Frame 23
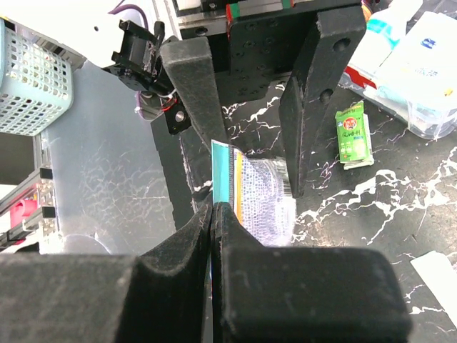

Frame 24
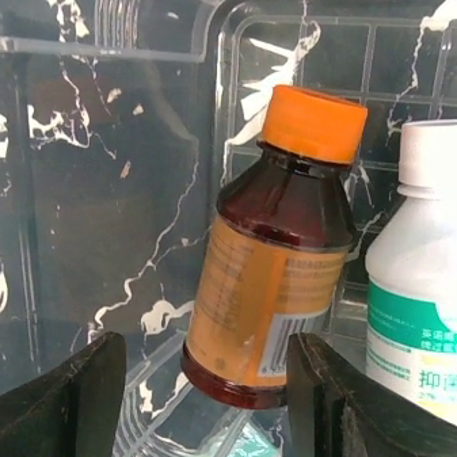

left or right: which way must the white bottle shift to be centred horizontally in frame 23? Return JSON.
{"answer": "left"}
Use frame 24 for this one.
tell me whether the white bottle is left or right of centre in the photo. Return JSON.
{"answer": "right"}
